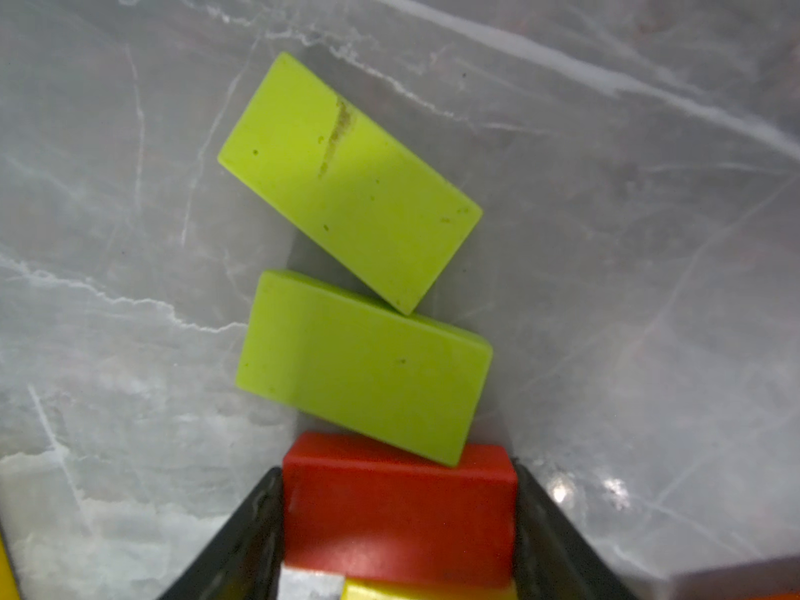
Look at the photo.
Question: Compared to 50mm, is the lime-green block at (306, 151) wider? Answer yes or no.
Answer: No.

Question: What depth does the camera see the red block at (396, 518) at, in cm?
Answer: 8.4cm.

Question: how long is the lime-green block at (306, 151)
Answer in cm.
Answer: I make the lime-green block at (306, 151) about 6.0cm.

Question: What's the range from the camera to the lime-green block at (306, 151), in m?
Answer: Looks like 0.082m.

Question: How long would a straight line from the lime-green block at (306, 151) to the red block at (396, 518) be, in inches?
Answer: That's roughly 3.4in.

